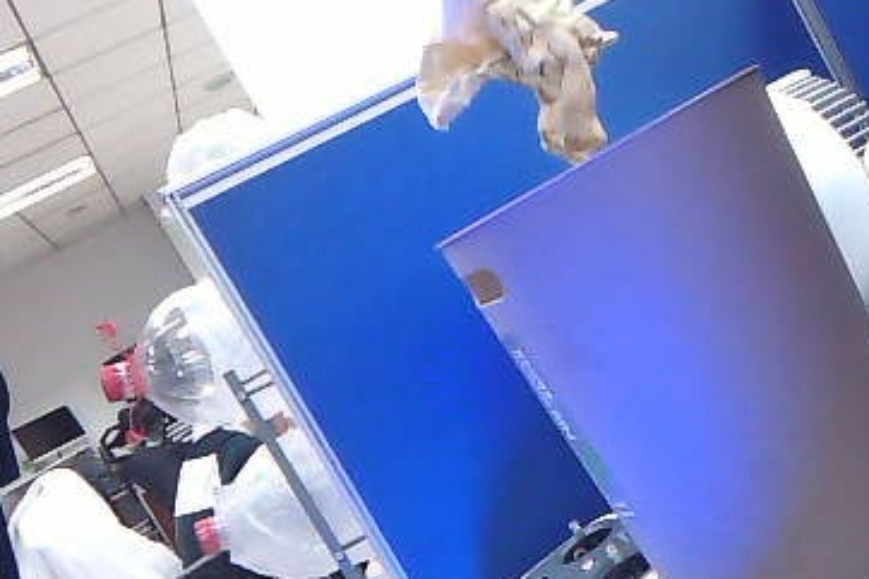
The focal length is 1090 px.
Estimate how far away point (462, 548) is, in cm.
88.1
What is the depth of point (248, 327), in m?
0.84
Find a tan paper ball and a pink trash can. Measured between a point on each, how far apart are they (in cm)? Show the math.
Tan paper ball: pixel (517, 39), depth ≈ 56.4 cm
Pink trash can: pixel (709, 380), depth ≈ 52.2 cm
Gap across the image ≈ 19.7 cm
Depth gap = 56.4 - 52.2 = 4.2 cm
Total distance = √(gap across the image² + depth gap²) = √(19.7² + 4.2²) = 20.1 cm
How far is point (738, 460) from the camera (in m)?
0.53
